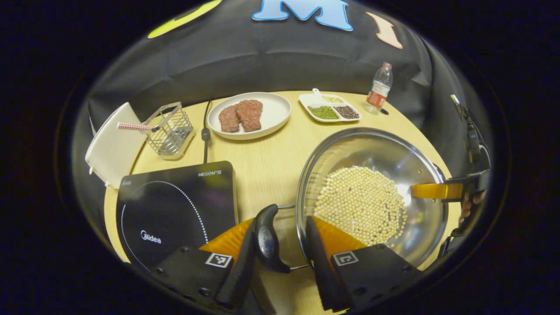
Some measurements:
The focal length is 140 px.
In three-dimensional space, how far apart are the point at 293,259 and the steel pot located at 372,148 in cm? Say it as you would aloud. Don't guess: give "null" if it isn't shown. Twenty-four centimetres.
